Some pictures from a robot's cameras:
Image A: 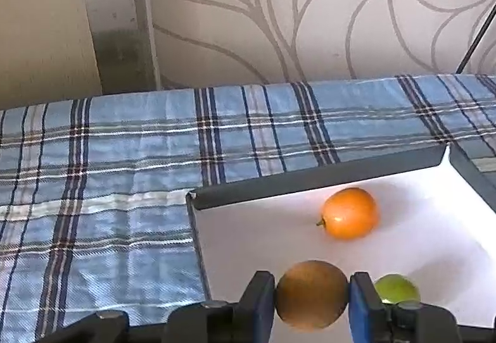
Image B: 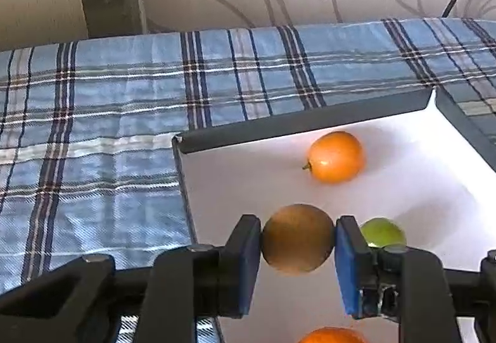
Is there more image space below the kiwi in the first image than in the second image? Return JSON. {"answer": "no"}
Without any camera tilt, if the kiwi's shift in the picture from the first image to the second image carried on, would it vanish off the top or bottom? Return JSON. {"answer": "top"}
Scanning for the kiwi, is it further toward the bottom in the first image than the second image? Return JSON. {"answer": "yes"}
